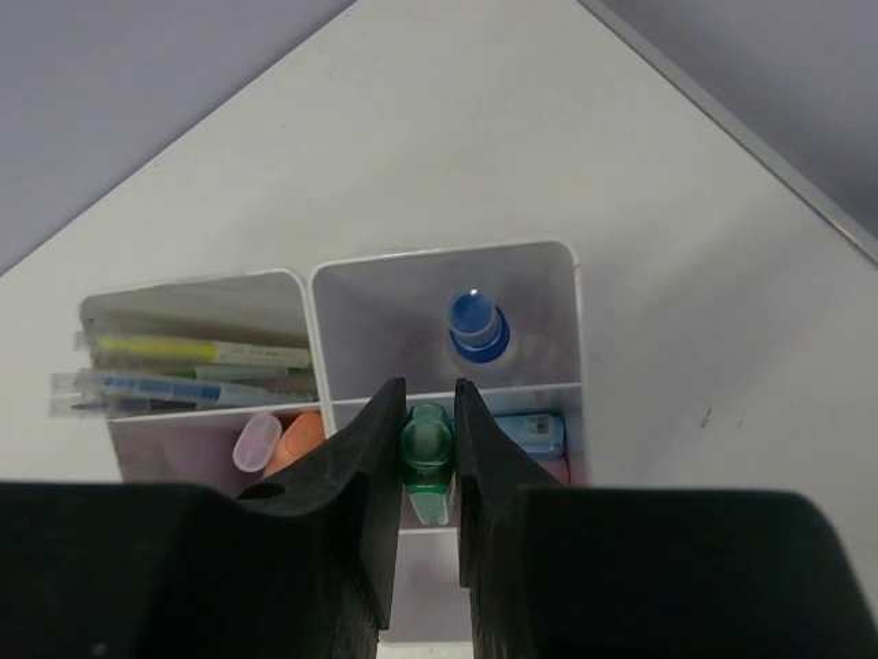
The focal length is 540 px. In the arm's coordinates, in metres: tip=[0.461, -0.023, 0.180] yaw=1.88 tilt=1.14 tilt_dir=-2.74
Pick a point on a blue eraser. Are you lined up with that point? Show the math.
Blue eraser: pixel (530, 435)
Spot straight below the gripper: (499, 432)
Gap right in the picture ≈ 0.019 m
Gap up in the picture ≈ -0.004 m
Picture right, in the arm's axes = (cos(yaw), sin(yaw)) = (cos(1.88), sin(1.88)) = (-0.304, 0.953)
Picture up, in the arm's axes = (-sin(yaw), cos(yaw)) = (-0.953, -0.304)
Move = gap right * picture right + gap up * picture up = 0.019 * (-0.304, 0.953) + (-0.004) * (-0.953, -0.304) = (-0.002, 0.019) m
New position = tip + move = (0.461, -0.023) + (-0.002, 0.019) = (0.459, -0.004) m
Distance to move = sqrt((-0.002)^2 + 0.019^2) = 0.019 m
Lined up (within 0.02 m)? 0.019 < 0.02, so yes
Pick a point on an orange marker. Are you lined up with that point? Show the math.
Orange marker: pixel (299, 438)
Spot straight below the gripper: (499, 432)
Gap right in the picture ≈ -0.066 m
Gap up in the picture ≈ -0.009 m
Picture right, in the arm's axes = (cos(yaw), sin(yaw)) = (cos(1.88), sin(1.88)) = (-0.304, 0.953)
Picture up, in the arm's axes = (-sin(yaw), cos(yaw)) = (-0.953, -0.304)
Move = gap right * picture right + gap up * picture up = -0.066 * (-0.304, 0.953) + (-0.009) * (-0.953, -0.304) = (0.029, -0.060) m
New position = tip + move = (0.461, -0.023) + (0.029, -0.060) = (0.490, -0.083) m
Distance to move = sqrt(0.029^2 + (-0.060)^2) = 0.067 m
Lined up (within 0.02 m)? 0.067 >= 0.02, so no
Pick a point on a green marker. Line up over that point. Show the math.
Green marker: pixel (427, 446)
Spot straight below the gripper: (499, 432)
Gap right in the picture ≈ 0.007 m, after correcting for the viewing angle (in raw pixels, the point is left of the landing spot)
Gap up in the picture ≈ -0.016 m
Picture right, in the arm's axes = (cos(yaw), sin(yaw)) = (cos(1.88), sin(1.88)) = (-0.304, 0.953)
Picture up, in the arm's axes = (-sin(yaw), cos(yaw)) = (-0.953, -0.304)
Move = gap right * picture right + gap up * picture up = 0.007 * (-0.304, 0.953) + (-0.016) * (-0.953, -0.304) = (0.013, 0.012) m
New position = tip + move = (0.461, -0.023) + (0.013, 0.012) = (0.474, -0.011) m
Distance to move = sqrt(0.013^2 + 0.012^2) = 0.018 m
Lined up before the move (within 0.02 m)? 0.018 < 0.02, so yes
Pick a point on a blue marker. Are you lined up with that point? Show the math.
Blue marker: pixel (478, 327)
Spot straight below the gripper: (499, 432)
Gap right in the picture ≈ 0.009 m, after correcting for the viewing angle (in raw pixels, the point is left of the landing spot)
Gap up in the picture ≈ 0.027 m
Picture right, in the arm's axes = (cos(yaw), sin(yaw)) = (cos(1.88), sin(1.88)) = (-0.304, 0.953)
Picture up, in the arm's axes = (-sin(yaw), cos(yaw)) = (-0.953, -0.304)
Move = gap right * picture right + gap up * picture up = 0.009 * (-0.304, 0.953) + 0.027 * (-0.953, -0.304) = (-0.028, 0.000) m
New position = tip + move = (0.461, -0.023) + (-0.028, 0.000) = (0.433, -0.023) m
Distance to move = sqrt((-0.028)^2 + 0.000^2) = 0.028 m
Lined up (within 0.02 m)? 0.028 >= 0.02, so no
